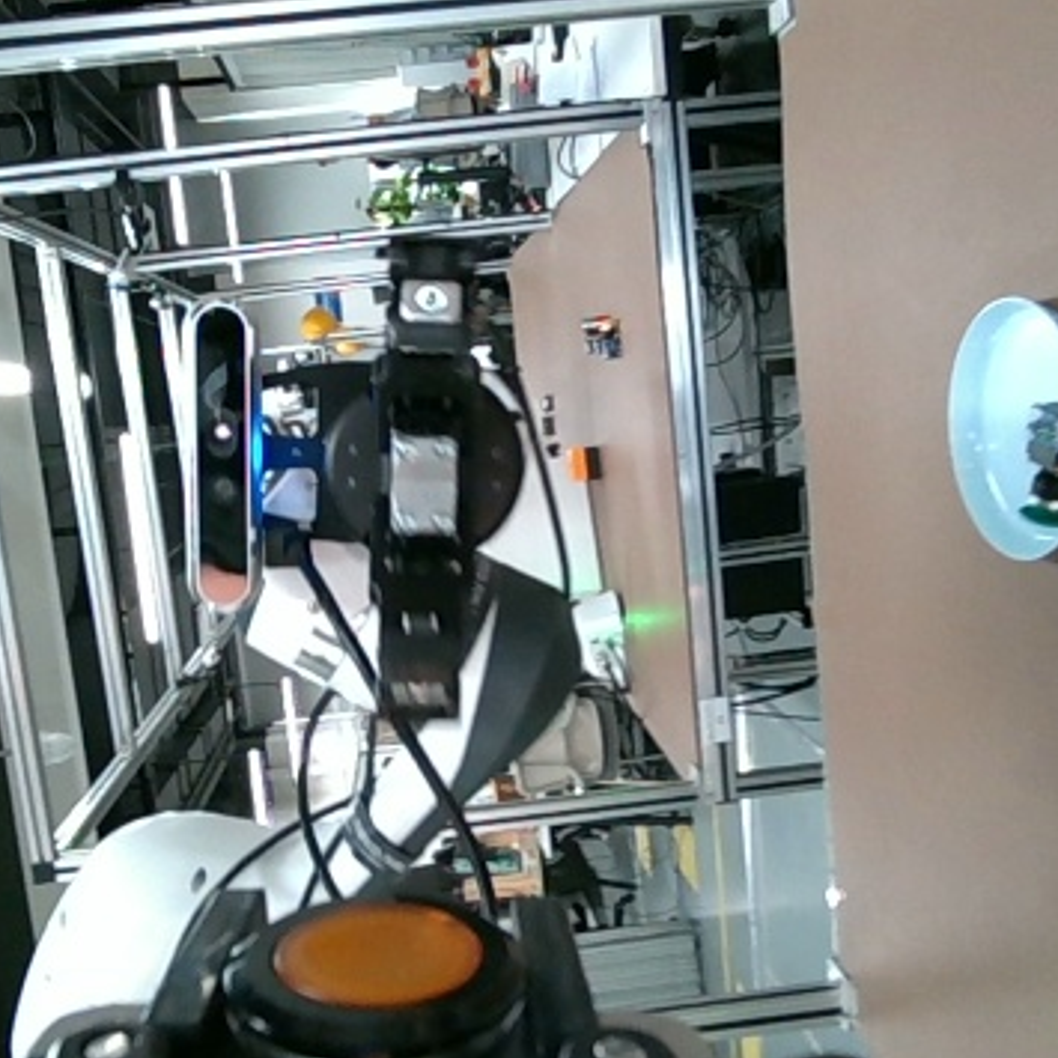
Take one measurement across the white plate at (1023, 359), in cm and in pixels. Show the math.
Real size: about 17.7 cm
Edges: (1028, 299), (1028, 558)
Size in pixels = 558 - 299 = 259 px
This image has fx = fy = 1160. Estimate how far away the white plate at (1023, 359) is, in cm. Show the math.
Distance = focal length * real size / size in pixels = 1160 * 17.7 / 259 = 79.3 cm
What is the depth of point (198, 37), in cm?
119.3
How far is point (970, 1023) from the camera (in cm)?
101.5
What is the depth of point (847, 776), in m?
1.274
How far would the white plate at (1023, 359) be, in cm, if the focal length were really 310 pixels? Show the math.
Distance = focal length * real size / size in pixels = 310 * 17.7 / 259 = 21.2 cm
